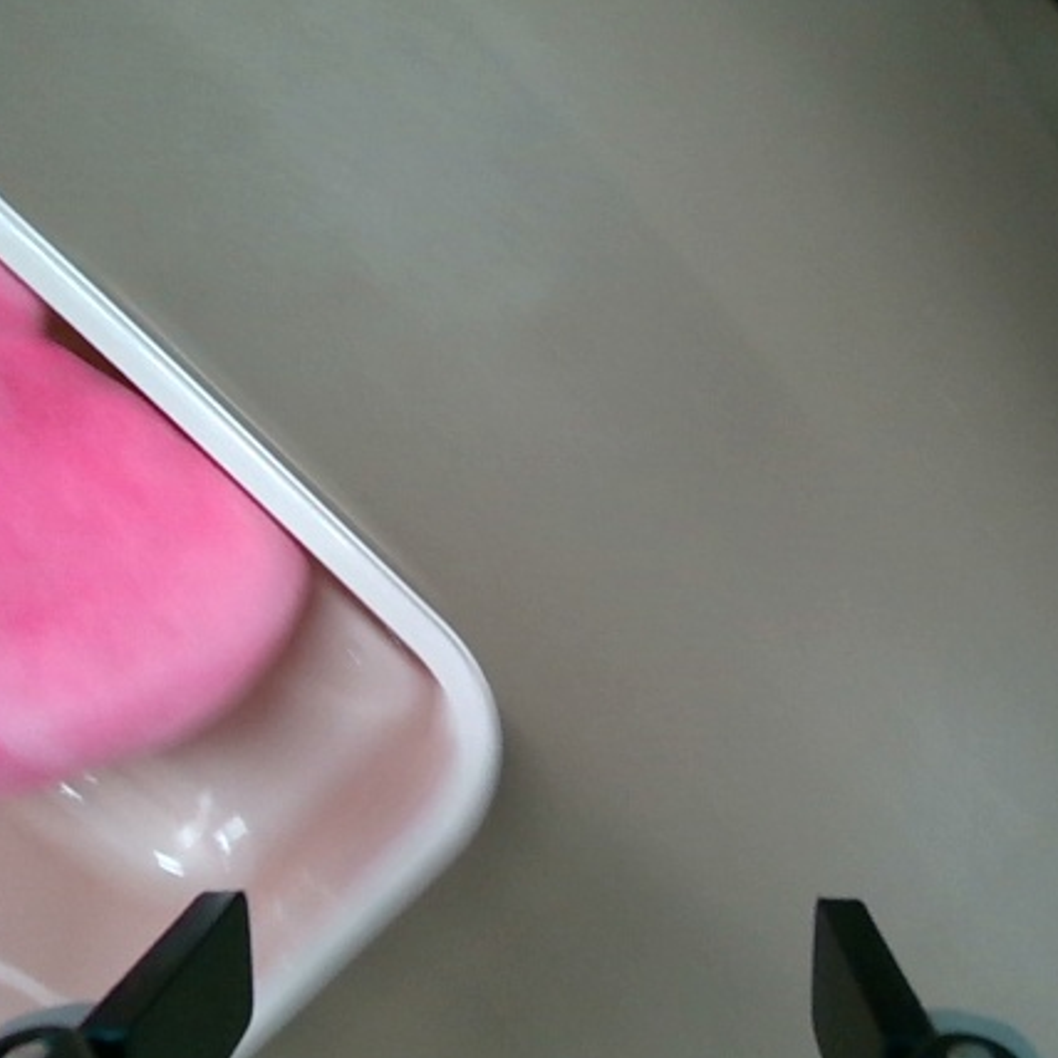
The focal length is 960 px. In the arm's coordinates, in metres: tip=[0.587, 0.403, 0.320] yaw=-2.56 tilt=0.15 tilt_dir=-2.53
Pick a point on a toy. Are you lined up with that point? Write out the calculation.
Toy: at (30, 598)
Going straight down, the gripper lands at: (480, 624)
Gap right in the image ≈ -0.156 m
Gap up in the image ≈ 0.036 m
Image right, in the arm's axes = (cos(yaw), sin(yaw)) = (cos(-2.56), sin(-2.56)) = (-0.836, -0.549)
Image up, in the arm's axes = (-sin(yaw), cos(yaw)) = (0.549, -0.836)
Move = gap right × image right + gap up × image up = -0.156 × (-0.836, -0.549) + 0.036 × (0.549, -0.836) = (0.150, 0.056) m
Target = tip + move = (0.587, 0.403) + (0.150, 0.056) = (0.737, 0.459) m
Distance to move = √(0.150² + 0.056²) = 0.160 m
Lined up (within 0.02 m)? 0.160 ≥ 0.02, so no
